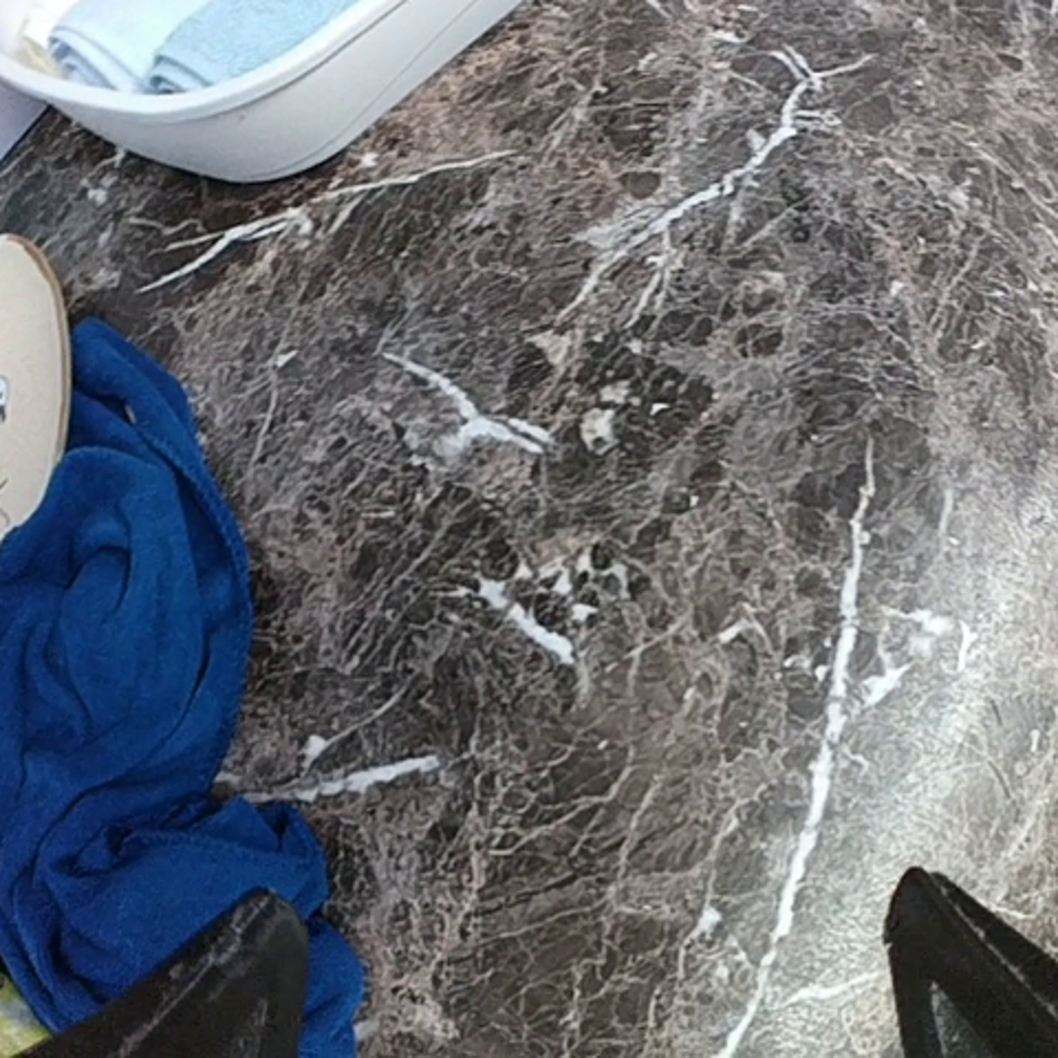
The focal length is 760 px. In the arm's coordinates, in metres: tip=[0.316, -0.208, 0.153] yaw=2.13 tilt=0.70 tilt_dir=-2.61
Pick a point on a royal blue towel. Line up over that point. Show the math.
Royal blue towel: at (58, 814)
Spot straight below the gripper: (584, 825)
Error right in the picture ≈ -0.173 m
Error up in the picture ≈ -0.007 m
Picture right, in the arm's axes = (cos(yaw), sin(yaw)) = (cos(2.13), sin(2.13)) = (-0.531, 0.848)
Picture up, in the arm's axes = (-sin(yaw), cos(yaw)) = (-0.848, -0.531)
Move = error right × picture right + error up × picture up = -0.173 × (-0.531, 0.848) + (-0.007) × (-0.848, -0.531) = (0.098, -0.143) m
New position = tip + move = (0.316, -0.208) + (0.098, -0.143) = (0.414, -0.351) m
Length of the move = √(0.098² + (-0.143)²) = 0.173 m
Lined up to begin with (within 0.02 m)? 0.173 ≥ 0.02, so no
